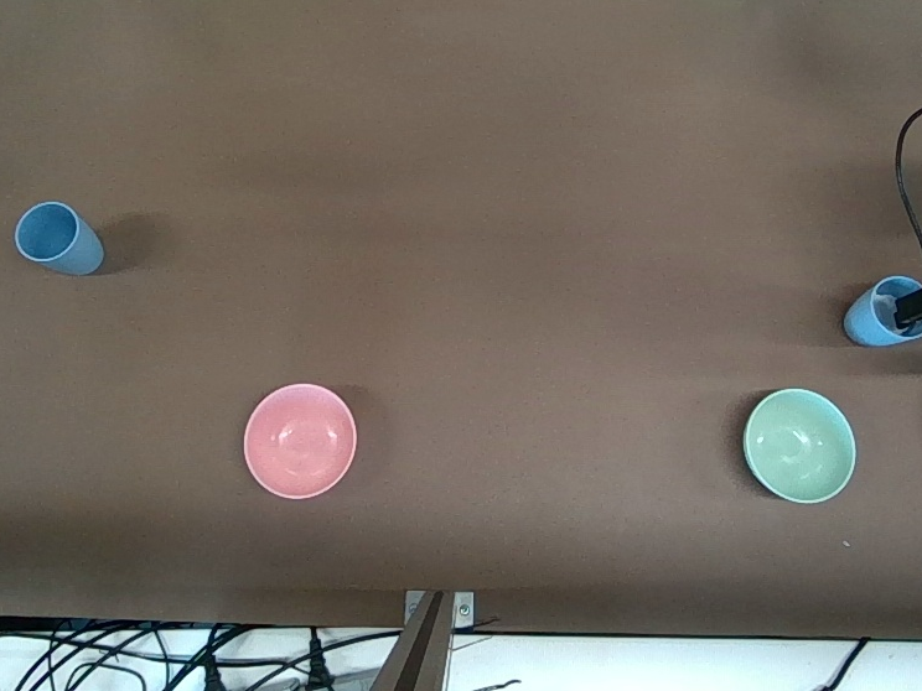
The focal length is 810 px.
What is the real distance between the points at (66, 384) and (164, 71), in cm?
46.7
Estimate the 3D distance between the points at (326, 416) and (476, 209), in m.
0.344
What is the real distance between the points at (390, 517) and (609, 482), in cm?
27.4
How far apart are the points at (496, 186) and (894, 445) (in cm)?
61.0
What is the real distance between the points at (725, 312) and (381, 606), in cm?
57.3
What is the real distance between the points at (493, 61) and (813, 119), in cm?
46.9
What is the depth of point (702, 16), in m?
1.218
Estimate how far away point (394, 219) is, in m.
1.120
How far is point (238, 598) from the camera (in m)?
0.963
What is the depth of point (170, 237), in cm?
110.8
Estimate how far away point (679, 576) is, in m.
0.970
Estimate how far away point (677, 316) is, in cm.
107.5
